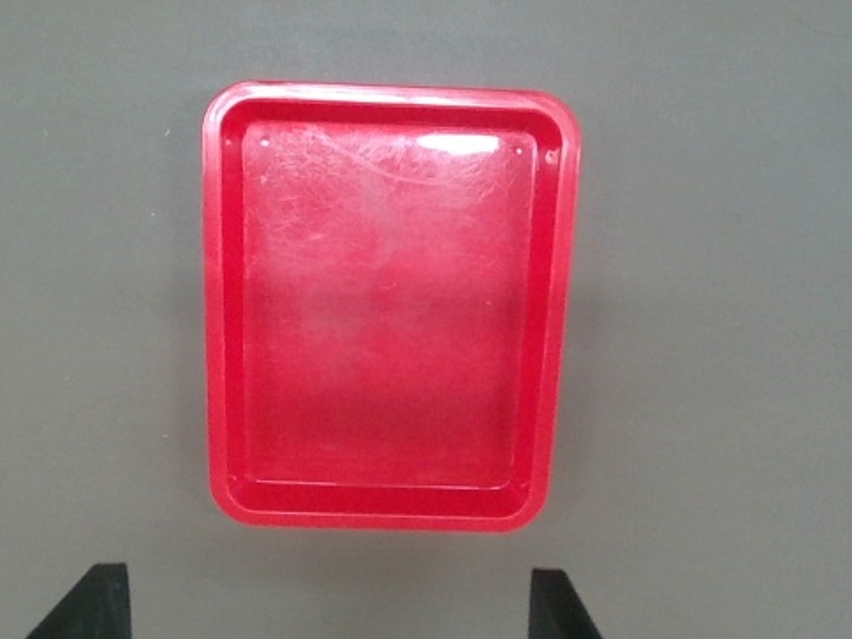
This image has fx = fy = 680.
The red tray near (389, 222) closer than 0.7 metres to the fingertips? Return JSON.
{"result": true}
